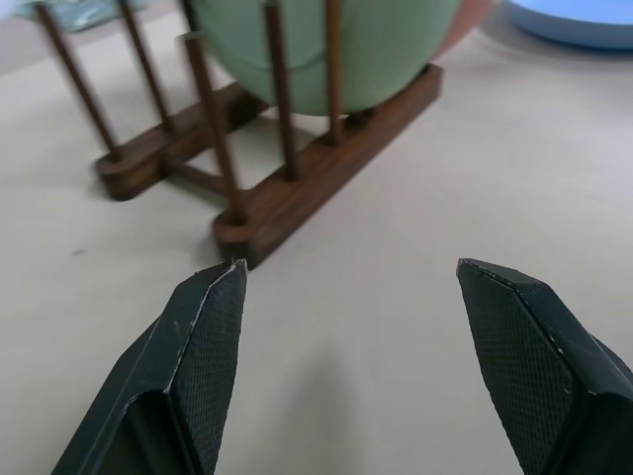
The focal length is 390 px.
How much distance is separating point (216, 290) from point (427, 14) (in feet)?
0.513

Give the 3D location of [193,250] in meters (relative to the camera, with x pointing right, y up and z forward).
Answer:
(-0.060, -0.006, 0.189)

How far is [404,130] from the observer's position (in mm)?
255

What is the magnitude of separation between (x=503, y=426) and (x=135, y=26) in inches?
9.42

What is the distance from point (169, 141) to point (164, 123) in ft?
0.044

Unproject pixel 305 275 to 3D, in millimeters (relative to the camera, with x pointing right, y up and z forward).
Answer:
(-5, -16, 174)

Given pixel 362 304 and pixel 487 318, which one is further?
pixel 362 304

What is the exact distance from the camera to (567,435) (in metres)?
0.061

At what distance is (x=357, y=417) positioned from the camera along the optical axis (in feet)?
0.416

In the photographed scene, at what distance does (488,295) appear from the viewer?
8.7 centimetres

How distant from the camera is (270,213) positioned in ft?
0.595

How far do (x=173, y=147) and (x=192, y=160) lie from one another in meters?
0.014

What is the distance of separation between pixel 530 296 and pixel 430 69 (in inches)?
9.56

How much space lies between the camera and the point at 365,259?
179 mm

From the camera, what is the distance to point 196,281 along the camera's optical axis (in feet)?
0.274

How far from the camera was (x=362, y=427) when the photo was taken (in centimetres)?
12.4

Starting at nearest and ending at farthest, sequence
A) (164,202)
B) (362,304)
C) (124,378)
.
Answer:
(124,378), (362,304), (164,202)

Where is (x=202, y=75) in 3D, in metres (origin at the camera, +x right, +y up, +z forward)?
(-0.039, 0.056, 0.133)

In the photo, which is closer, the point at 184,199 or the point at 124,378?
the point at 124,378

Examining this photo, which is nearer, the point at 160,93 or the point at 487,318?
the point at 487,318

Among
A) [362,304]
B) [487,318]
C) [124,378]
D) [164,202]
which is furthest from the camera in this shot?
[164,202]

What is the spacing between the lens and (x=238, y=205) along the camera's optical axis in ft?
0.562
